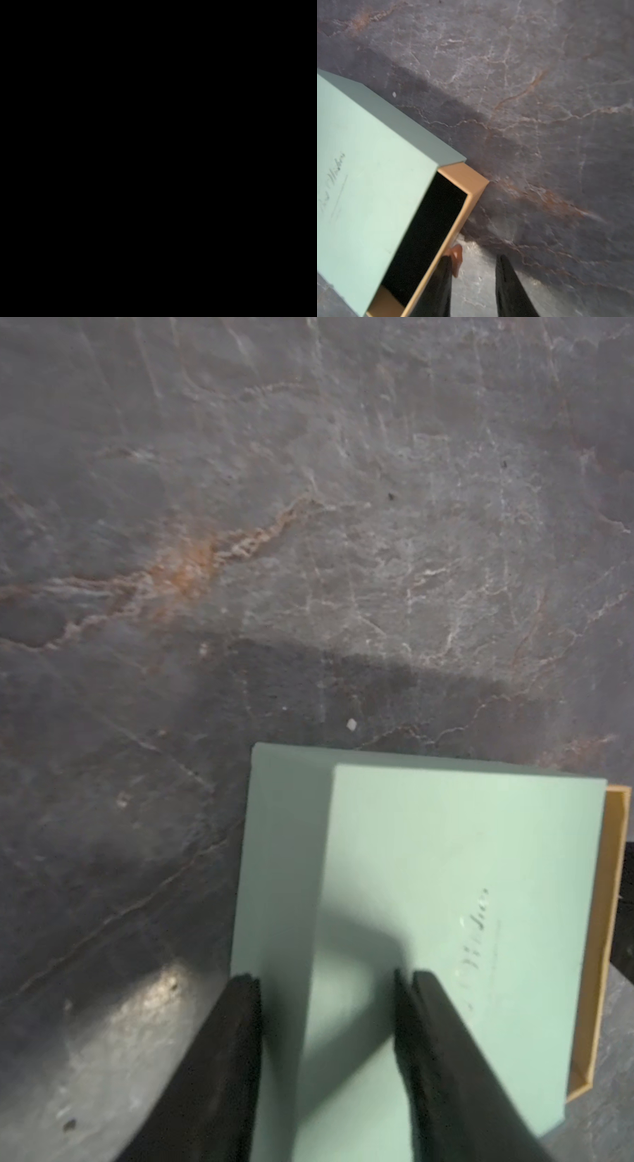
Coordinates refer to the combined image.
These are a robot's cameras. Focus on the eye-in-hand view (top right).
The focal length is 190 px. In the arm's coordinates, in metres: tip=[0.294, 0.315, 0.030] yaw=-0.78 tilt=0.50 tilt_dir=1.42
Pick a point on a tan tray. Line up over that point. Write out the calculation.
Tan tray: pixel (463, 175)
Where the gripper would land: (481, 252)
Error right in the picture ~ -0.003 m
Error up in the picture ~ 0.045 m
Picture right, in the arm's axes = (cos(yaw), sin(yaw)) = (cos(-0.78), sin(-0.78)) = (0.711, -0.703)
Picture up, in the arm's axes = (-sin(yaw), cos(yaw)) = (0.703, 0.711)
Move = error right * picture right + error up * picture up = -0.003 * (0.711, -0.703) + 0.045 * (0.703, 0.711) = (0.030, 0.034) m
Target = tip + move = (0.294, 0.315) + (0.030, 0.034) = (0.324, 0.349) m
Length of the move = sqrt(0.030**2 + 0.034**2) = 0.045 m
Lined up before moving (within 0.02 m)? 0.045 >= 0.02, so no
